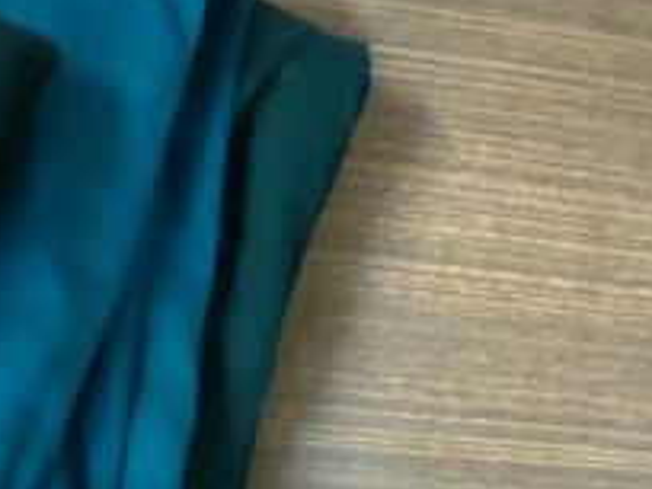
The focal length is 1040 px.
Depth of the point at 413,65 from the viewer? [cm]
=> 29.7 cm
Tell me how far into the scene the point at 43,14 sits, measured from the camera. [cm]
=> 22.0 cm
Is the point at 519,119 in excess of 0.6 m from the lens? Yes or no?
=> no
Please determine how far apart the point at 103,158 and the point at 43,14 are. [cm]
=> 3.2 cm
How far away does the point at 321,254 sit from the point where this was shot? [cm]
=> 28.7 cm
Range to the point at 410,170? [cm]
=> 29.1 cm
